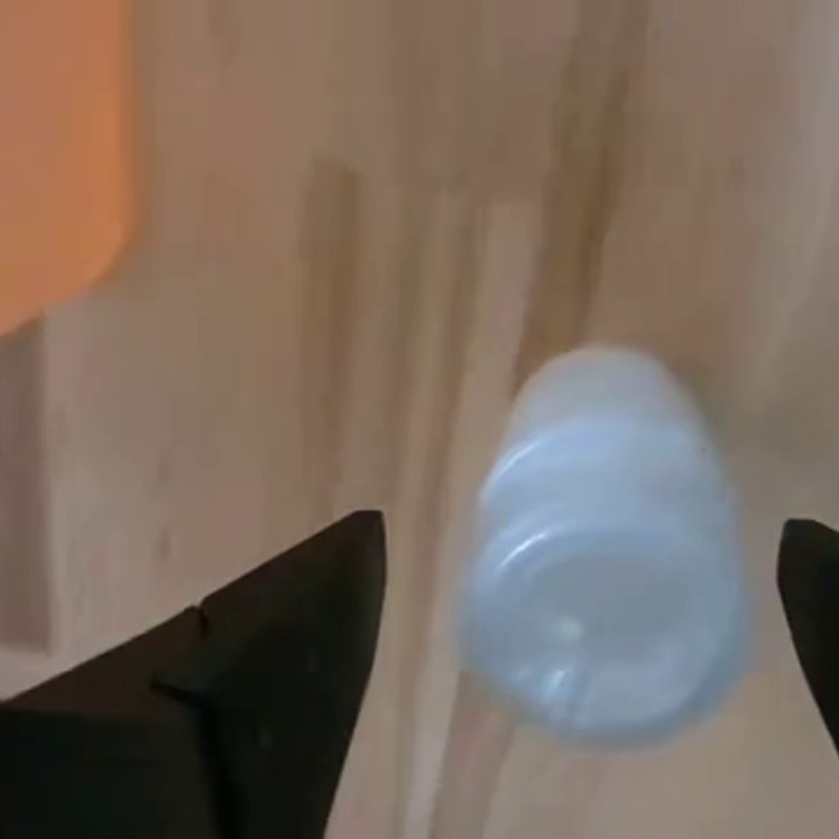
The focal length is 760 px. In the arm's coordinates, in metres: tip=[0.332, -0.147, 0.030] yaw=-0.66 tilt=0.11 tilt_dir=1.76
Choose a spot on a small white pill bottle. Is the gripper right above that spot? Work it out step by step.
Small white pill bottle: pixel (604, 560)
Where the gripper would land: (595, 556)
Gap right in the picture ≈ 0.001 m
Gap up in the picture ≈ 0.012 m
Picture right, in the arm's axes = (cos(yaw), sin(yaw)) = (cos(-0.66), sin(-0.66)) = (0.790, -0.613)
Picture up, in the arm's axes = (-sin(yaw), cos(yaw)) = (0.613, 0.790)
Move = gap right × picture right + gap up × picture up = 0.001 × (0.790, -0.613) + 0.012 × (0.613, 0.790) = (0.008, 0.009) m
Goal = tip + move = (0.332, -0.147) + (0.008, 0.009) = (0.340, -0.138) m
Distance to move = √(0.008² + 0.009²) = 0.012 m
Lined up (within 0.02 m)? 0.012 < 0.02, so yes
